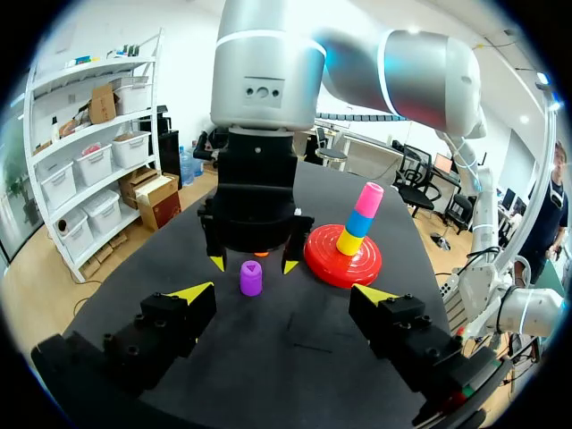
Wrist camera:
- To pick up the purple cylinder, how wide is it across in millimetres? Digits only.
= 39
- What's the range from the camera to the purple cylinder in millimetres? Digits only.
= 291
